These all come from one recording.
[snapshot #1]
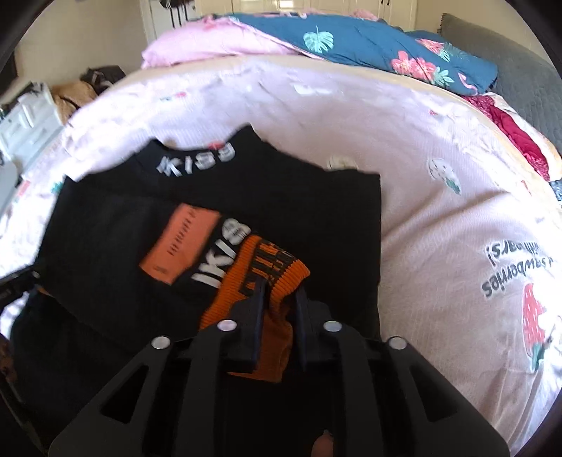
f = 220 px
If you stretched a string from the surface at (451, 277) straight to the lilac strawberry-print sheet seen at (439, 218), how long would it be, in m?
Approximately 0.061 meters
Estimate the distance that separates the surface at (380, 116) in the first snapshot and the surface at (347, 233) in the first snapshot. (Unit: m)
Approximately 0.245 meters
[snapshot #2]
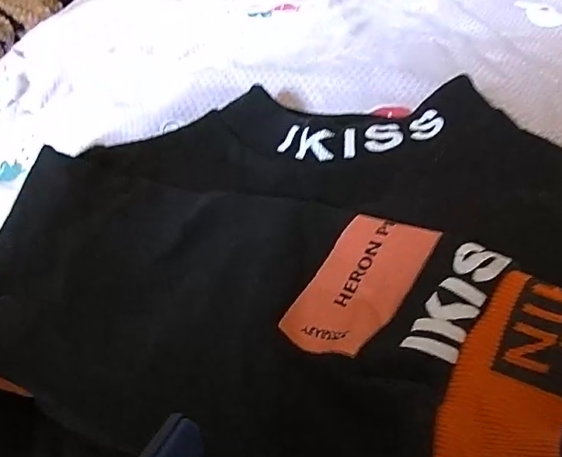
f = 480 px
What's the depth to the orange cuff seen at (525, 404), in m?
Approximately 0.125 meters
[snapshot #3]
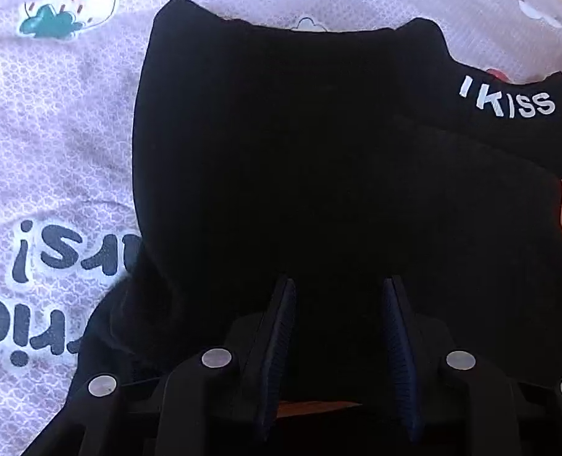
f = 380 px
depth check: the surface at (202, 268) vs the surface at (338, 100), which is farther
The surface at (338, 100)
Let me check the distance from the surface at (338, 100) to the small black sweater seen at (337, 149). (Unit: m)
Approximately 0.032 meters
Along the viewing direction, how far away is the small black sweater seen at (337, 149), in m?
Approximately 0.157 meters
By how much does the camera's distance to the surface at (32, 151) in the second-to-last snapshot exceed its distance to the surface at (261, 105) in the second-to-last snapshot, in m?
Approximately 0.077 meters
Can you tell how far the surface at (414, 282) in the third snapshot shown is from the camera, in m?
Approximately 0.143 meters
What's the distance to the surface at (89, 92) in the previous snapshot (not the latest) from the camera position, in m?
Approximately 0.433 meters
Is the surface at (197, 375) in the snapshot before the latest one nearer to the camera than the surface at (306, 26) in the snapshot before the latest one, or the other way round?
The surface at (197, 375) in the snapshot before the latest one
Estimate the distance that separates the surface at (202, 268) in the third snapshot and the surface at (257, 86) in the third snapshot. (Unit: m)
Approximately 0.083 meters
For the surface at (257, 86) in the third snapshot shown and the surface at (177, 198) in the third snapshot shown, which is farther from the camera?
The surface at (257, 86) in the third snapshot shown
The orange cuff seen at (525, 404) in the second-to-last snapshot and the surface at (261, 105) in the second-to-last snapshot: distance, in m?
Approximately 0.230 meters
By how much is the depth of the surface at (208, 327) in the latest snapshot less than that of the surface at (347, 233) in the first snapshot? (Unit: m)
0.042 meters
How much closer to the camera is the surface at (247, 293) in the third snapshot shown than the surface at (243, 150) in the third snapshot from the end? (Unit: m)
0.087 meters
